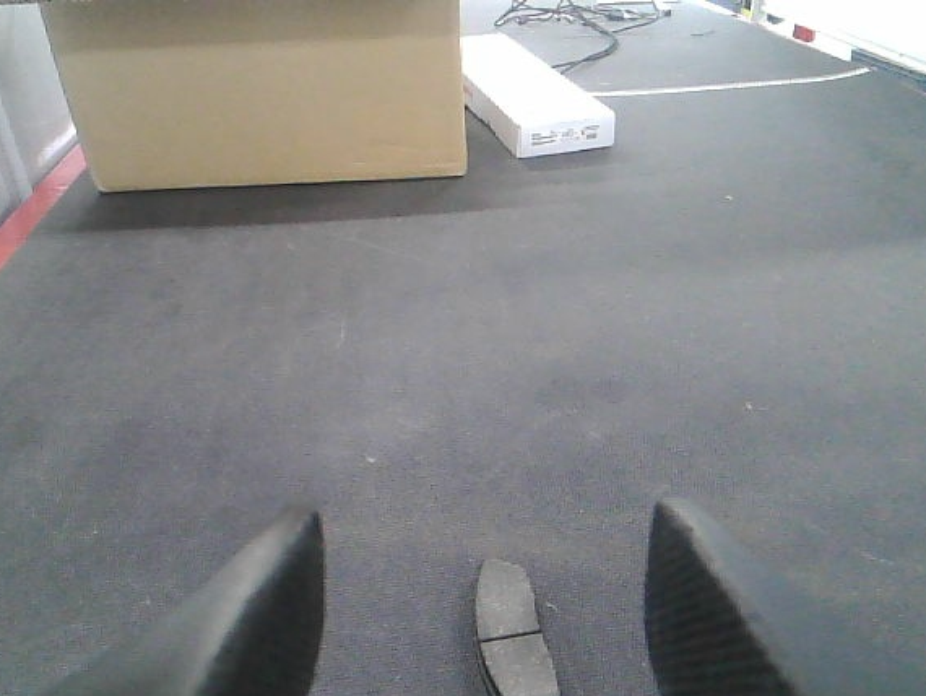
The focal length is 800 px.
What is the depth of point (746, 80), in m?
1.37
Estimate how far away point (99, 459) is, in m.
0.55
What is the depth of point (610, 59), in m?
1.54
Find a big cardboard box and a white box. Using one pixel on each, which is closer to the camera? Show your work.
Big cardboard box: at (192, 93), depth ≈ 92.5 cm
White box: at (535, 109), depth ≈ 109.5 cm
Depths: 92.5 < 109.5
Closer: big cardboard box
